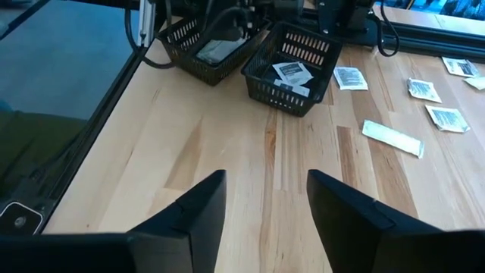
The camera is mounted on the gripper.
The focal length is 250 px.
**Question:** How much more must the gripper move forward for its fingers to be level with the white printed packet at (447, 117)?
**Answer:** ~28.1 cm

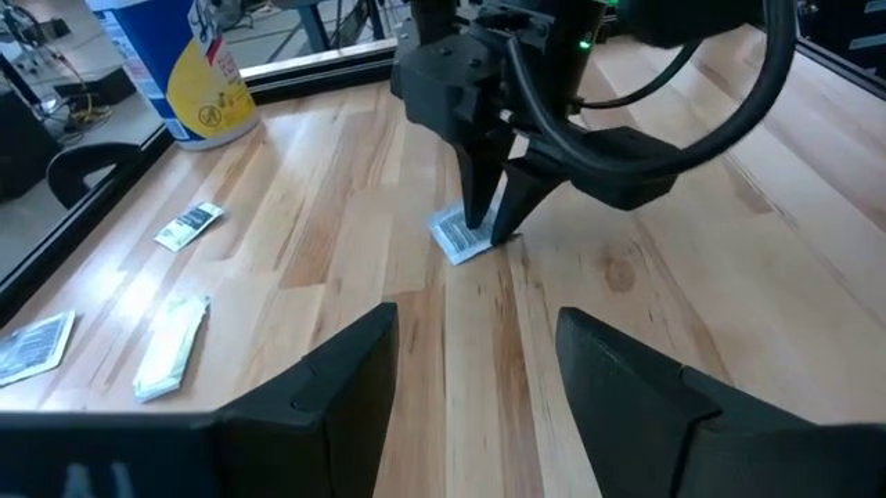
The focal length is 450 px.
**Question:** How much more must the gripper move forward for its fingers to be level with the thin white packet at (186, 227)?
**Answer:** ~29.5 cm

